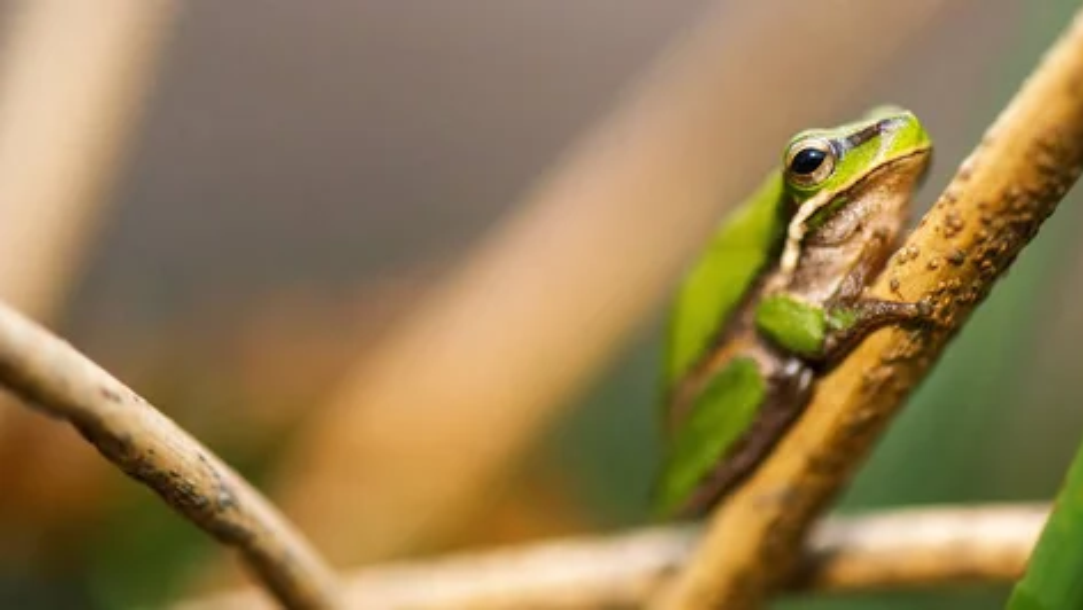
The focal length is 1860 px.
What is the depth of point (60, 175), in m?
0.127
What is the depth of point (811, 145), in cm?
9.7
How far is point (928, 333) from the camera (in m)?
0.084
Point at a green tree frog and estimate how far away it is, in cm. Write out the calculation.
Location: (783, 299)
Edges: (659, 514), (893, 111)
Span in pixels = √((893 - 659)² + (514 - 111)²) = 466 px
Actual span ≈ 2.6 cm
Distance = focal length × actual span / span in pixels = 1860 × 2.6 / 466 = 10.4 cm
